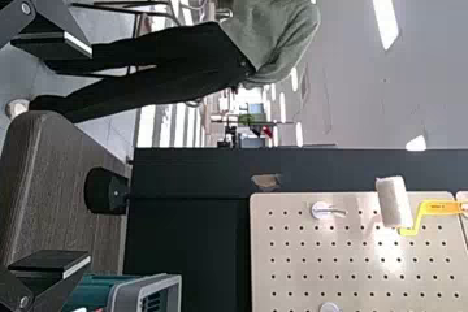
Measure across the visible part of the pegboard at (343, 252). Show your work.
Real size ≈ 39.4 cm
Edges: (251, 252), (467, 252)
Size in the image = 467 − 251 = 216 px
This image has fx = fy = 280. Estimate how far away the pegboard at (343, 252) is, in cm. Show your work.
Depth = focal length × real size ÷ size in the image = 280 × 39.4 ÷ 216 = 51.1 cm
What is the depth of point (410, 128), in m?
2.794
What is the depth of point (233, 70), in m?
1.069
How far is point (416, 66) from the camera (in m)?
2.698
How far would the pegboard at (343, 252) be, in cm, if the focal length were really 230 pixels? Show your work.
Depth = focal length × real size ÷ size in the image = 230 × 39.4 ÷ 216 = 42.0 cm
